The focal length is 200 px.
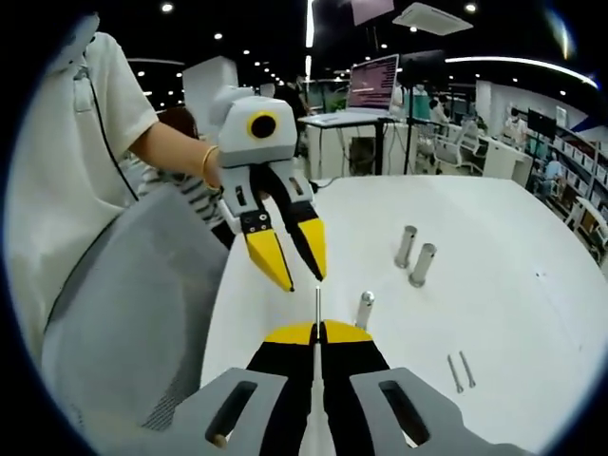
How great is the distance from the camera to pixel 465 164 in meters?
2.800

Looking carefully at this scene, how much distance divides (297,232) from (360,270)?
165mm

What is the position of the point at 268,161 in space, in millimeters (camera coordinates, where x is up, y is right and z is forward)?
(72, -45, 191)

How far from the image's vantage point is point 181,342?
0.195 m

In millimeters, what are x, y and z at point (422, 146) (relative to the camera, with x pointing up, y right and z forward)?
(973, 1236, 1900)

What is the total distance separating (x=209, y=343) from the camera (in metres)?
0.198

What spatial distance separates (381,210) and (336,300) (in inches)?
9.79

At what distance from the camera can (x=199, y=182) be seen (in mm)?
685

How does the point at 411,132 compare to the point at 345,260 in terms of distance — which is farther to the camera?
the point at 411,132

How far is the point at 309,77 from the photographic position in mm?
4292

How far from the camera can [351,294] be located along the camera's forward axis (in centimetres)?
25.6

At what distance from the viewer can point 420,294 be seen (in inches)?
9.50

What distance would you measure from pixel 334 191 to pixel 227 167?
36.3 centimetres

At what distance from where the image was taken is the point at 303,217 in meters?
0.161

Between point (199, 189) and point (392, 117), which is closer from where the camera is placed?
point (392, 117)

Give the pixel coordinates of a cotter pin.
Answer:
[317, 302]

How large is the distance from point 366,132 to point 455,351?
2.004m

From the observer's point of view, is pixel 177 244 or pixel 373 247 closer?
pixel 177 244
